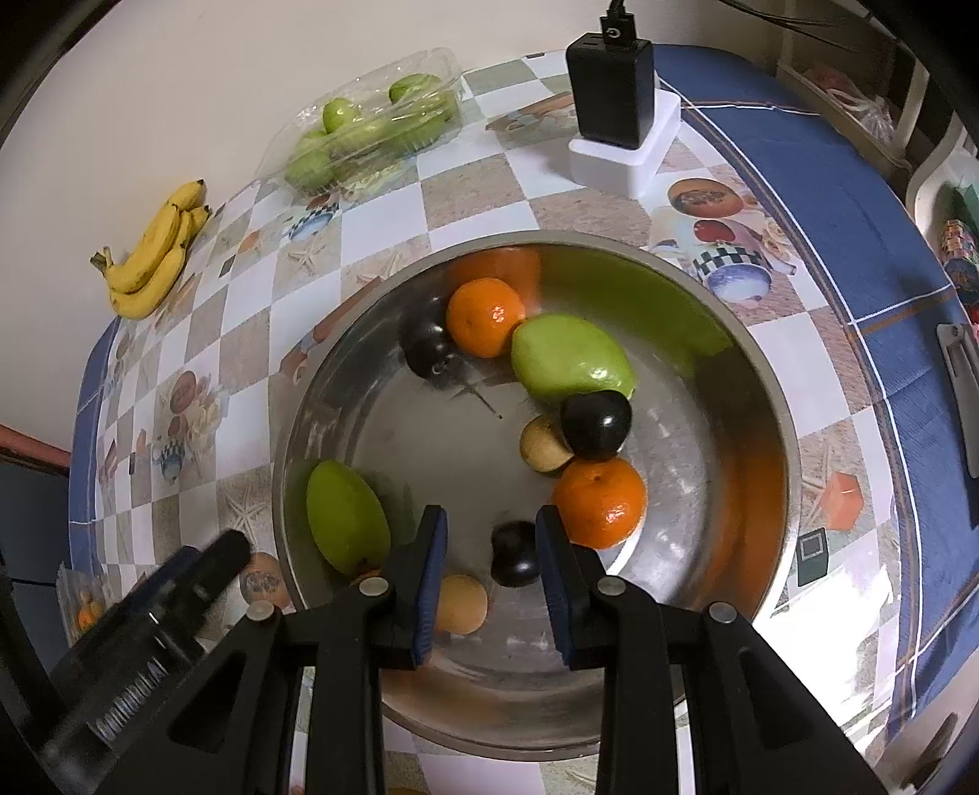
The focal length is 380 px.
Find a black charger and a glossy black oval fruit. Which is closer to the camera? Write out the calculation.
Black charger: at (603, 120), depth ≈ 15.2 cm
Glossy black oval fruit: at (596, 421), depth ≈ 12.3 cm
Compare the depths: 12.3 < 15.2
Answer: glossy black oval fruit
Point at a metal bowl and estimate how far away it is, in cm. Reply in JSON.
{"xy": [711, 445], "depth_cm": 14.5}
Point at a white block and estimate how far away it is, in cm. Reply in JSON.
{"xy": [603, 167], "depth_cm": 17.7}
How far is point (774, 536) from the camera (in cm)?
10.7
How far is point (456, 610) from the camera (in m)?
0.14
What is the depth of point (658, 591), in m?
0.14
